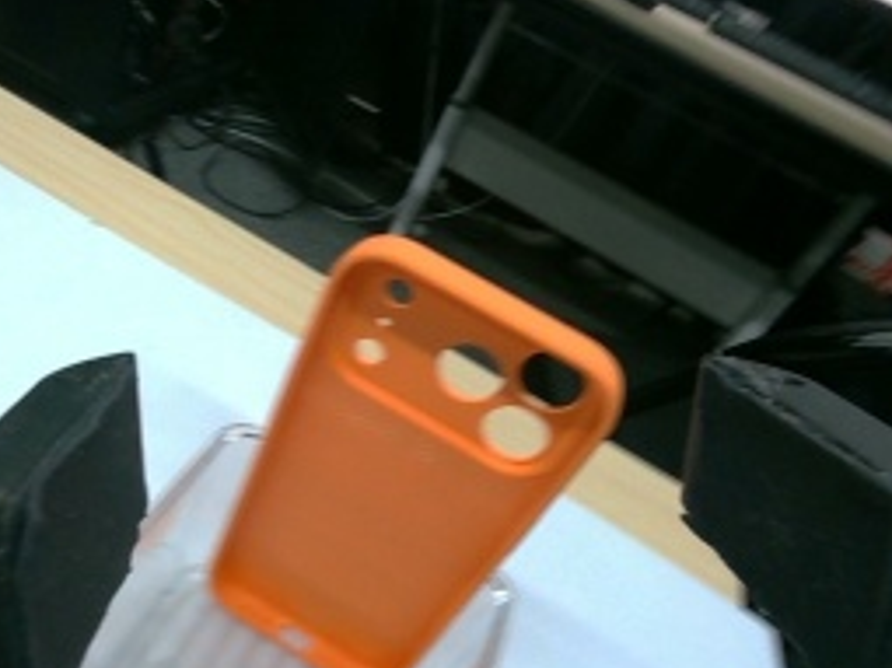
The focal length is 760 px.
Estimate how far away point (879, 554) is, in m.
0.066
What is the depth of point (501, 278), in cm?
189.1
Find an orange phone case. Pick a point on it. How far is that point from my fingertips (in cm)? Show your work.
Where the fingertips would meet: pixel (408, 395), depth ≈ 11.2 cm
Orange phone case: pixel (428, 442), depth ≈ 20.3 cm
Forward = object depth − fingertip depth = 20.3 − 11.2 = 9.1 cm
Right of the fingertips ≈ 1.3 cm
Down from the fingertips ≈ 1.8 cm
Straight-line distance = √(forward² + right² + down²) = √(9.1² + 1.3² + 1.8²) = 9.4 cm
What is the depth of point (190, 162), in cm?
177.6
